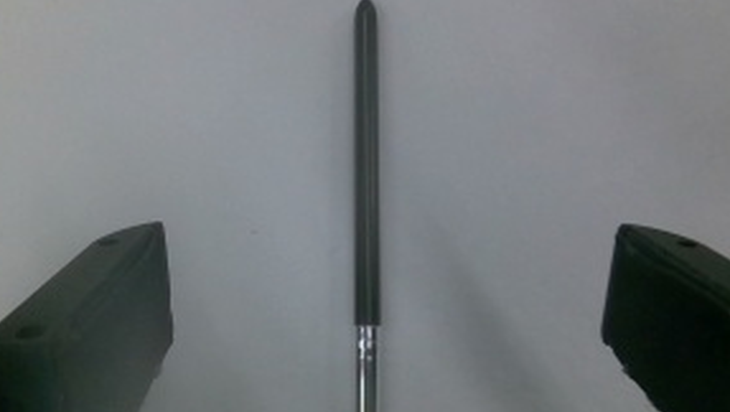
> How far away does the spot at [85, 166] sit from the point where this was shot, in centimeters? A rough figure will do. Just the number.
18
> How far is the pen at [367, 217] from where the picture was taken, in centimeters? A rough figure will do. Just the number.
16
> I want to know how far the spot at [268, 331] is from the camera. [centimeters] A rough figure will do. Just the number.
17
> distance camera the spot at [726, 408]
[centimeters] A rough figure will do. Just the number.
7
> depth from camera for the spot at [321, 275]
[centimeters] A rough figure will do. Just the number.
17
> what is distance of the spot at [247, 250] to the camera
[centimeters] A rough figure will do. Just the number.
17
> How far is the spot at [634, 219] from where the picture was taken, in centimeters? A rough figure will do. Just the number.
16
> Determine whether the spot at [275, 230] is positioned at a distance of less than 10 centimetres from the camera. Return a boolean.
False
